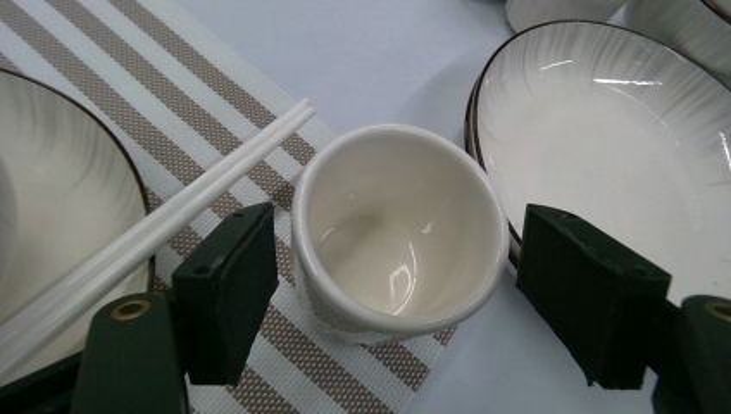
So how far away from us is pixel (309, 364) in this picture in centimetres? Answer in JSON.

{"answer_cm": 14.9}

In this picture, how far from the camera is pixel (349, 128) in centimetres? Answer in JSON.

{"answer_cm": 19.9}

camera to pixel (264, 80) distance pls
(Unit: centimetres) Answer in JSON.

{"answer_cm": 20.0}

